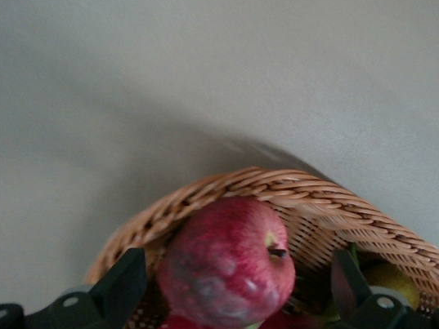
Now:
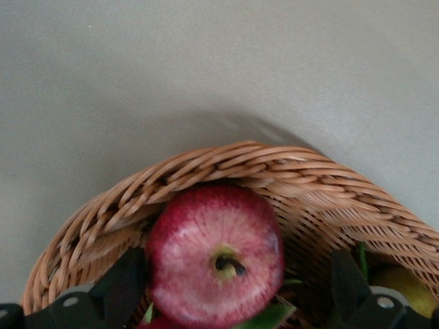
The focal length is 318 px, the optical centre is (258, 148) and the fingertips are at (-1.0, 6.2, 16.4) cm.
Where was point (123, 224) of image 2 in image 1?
[155, 237]
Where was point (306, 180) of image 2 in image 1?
[299, 195]
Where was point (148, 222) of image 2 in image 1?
[171, 234]
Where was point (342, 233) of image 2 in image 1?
[336, 235]
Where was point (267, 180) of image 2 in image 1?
[268, 196]
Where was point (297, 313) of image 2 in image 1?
[301, 306]
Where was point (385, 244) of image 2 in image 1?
[371, 244]
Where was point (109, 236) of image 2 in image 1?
[144, 247]
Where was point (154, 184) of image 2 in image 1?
[180, 204]
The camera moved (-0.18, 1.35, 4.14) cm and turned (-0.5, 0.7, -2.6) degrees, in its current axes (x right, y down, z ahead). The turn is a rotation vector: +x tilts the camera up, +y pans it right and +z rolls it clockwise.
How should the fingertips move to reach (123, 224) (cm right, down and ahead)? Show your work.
In image 1: (155, 237)
Lens distortion: small
Corrected for the turn = (155, 237) rotated by (0.5, -0.7, 2.6) degrees = (147, 230)
Parallax in x = 147 - 123 = 24 px
Pixels from centre = 147 - 258 = -111 px
Depth = (focal length × move right - pixels from centre × move ahead) / parallax = (318 × (-0.18) - (-111) × 4.14) / 24 = (-57.24 - (-459.54)) / 24 = 402.3 / 24 = 16.8 cm
Right of the camera = (x - centre x) × depth / focal length = (123 - 258) × 16.8 / 318 = -7.1 cm
Down from the camera = (y - centre y) × depth / focal length = (224 - 148) × 16.8 / 318 = 4.0 cm
Offset = (right, down, depth) - fingertips = (-7.1, 4.0, 16.8) - (-1.0, 6.2, 16.4) = (-6.1, -2.2, 0.4) cm
Between the fingers? no
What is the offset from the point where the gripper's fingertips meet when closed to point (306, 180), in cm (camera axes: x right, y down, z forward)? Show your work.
In image 1: (299, 195)
Lens distortion: small
Corrected for the turn = (299, 195) rotated by (0.5, -0.7, 2.6) degrees = (293, 194)
Parallax in y = 194 - 180 = 14 px
Pixels from centre = 194 - 148 = 46 px
Depth = (focal length × move down - pixels from centre × move ahead) / parallax = (318 × 1.35 - 46 × 4.14) / 14 = (429.3 - 190.44) / 14 = 238.86 / 14 = 17.1 cm
Right of the camera = (x - centre x) × depth / focal length = (306 - 258) × 17.1 / 318 = 2.6 cm
Down from the camera = (y - centre y) × depth / focal length = (180 - 148) × 17.1 / 318 = 1.7 cm
Offset = (right, down, depth) - fingertips = (2.6, 1.7, 17.1) - (-1.0, 6.2, 16.4) = (3.6, -4.5, 0.7) cm
Between the fingers? no
